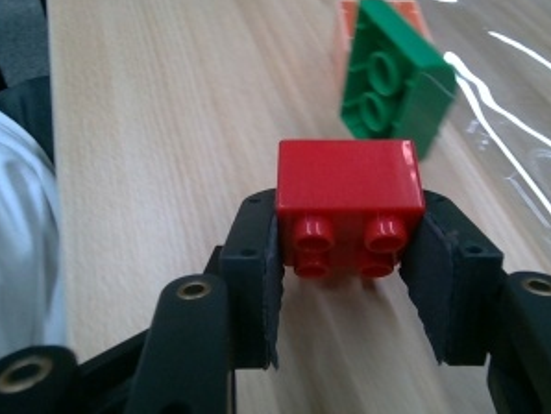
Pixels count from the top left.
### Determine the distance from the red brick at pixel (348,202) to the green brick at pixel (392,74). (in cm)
5.1

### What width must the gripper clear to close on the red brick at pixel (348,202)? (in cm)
2.9

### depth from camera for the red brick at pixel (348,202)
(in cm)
7.9

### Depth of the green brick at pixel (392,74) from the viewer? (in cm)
11.3

